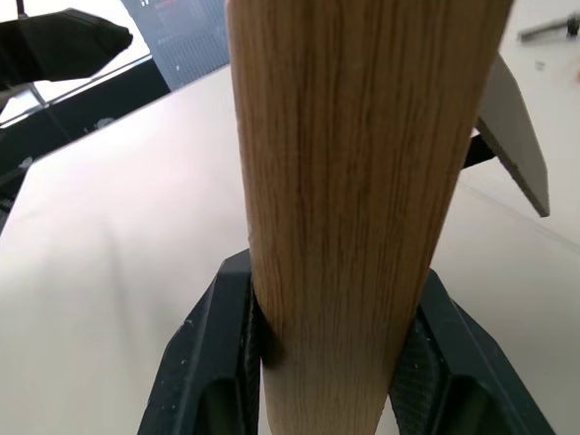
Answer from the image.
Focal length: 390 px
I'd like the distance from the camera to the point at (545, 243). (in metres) The point at (545, 243) sits about 0.206 metres away.
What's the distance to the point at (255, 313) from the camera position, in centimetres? I'd estimate 7.0 centimetres.
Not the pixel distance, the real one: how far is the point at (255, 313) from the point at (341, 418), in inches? Somewhere around 1.4 inches.
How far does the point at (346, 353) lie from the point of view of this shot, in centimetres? About 6.9 centimetres.
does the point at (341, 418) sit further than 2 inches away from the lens yes
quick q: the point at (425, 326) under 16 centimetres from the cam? yes
